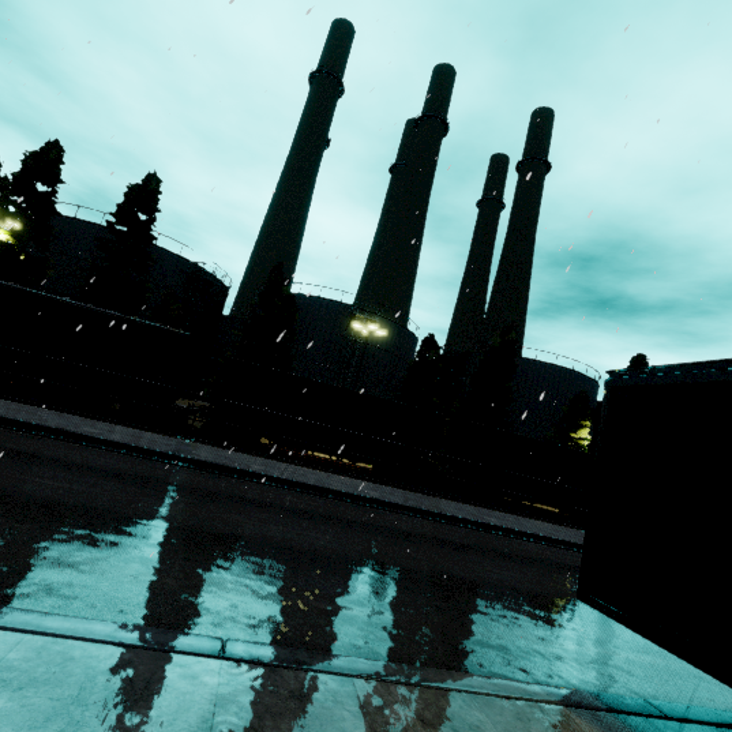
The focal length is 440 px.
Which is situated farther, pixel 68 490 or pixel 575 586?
pixel 575 586

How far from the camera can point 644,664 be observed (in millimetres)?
6957

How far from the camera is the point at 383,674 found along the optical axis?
4.13 m

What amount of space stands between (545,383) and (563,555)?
31094 millimetres

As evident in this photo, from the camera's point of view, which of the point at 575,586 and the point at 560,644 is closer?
the point at 560,644

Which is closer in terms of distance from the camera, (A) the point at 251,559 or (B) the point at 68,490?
(A) the point at 251,559

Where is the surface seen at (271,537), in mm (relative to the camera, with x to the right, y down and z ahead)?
(-1859, 3390, 8723)

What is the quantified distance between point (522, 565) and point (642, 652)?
4.77 m

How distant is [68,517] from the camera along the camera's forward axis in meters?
6.99

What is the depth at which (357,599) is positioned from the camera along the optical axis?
665 centimetres

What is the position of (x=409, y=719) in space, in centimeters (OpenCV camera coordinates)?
(35, 282, 360)

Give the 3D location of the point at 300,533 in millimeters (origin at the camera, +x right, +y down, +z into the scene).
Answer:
(-1423, 3637, 9589)

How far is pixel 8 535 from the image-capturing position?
18.9 feet

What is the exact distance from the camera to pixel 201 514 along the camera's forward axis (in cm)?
910

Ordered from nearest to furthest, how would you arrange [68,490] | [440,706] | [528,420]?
[440,706] < [68,490] < [528,420]

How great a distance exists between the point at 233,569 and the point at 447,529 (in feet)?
32.7

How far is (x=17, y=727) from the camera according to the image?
2579 millimetres

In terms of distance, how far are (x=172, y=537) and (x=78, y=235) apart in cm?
3557

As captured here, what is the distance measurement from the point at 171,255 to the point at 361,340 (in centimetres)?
1810

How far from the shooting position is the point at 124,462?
41.1 feet

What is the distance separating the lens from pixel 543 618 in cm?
799

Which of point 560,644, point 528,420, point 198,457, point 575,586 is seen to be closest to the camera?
point 560,644

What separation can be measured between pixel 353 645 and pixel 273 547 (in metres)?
3.34
